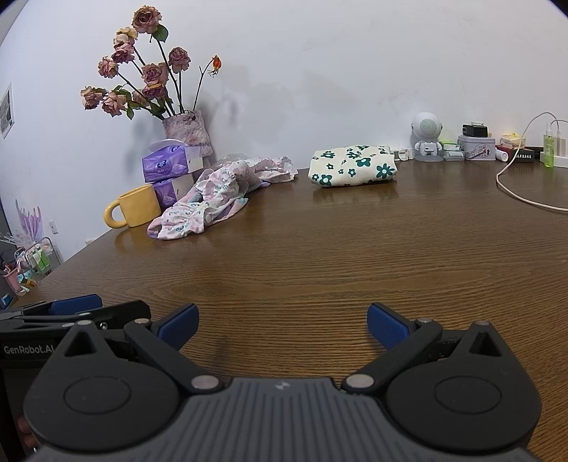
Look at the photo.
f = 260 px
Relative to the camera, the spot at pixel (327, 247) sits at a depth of 28.6 cm.
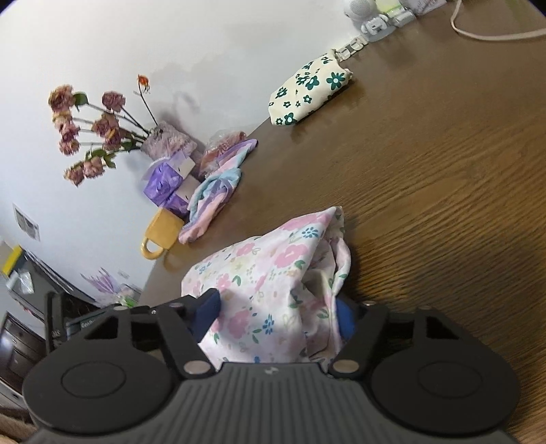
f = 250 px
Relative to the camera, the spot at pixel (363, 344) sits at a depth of 6.6 cm.
